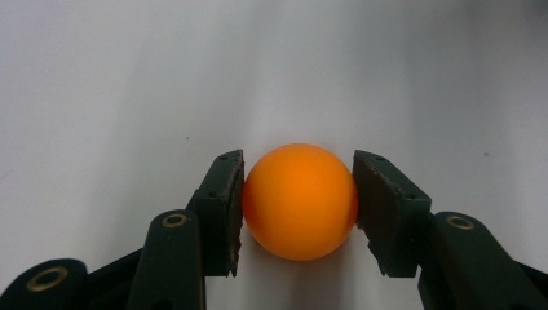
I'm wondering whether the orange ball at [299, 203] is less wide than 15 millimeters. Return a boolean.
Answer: False
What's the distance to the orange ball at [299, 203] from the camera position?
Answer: 7 centimeters.
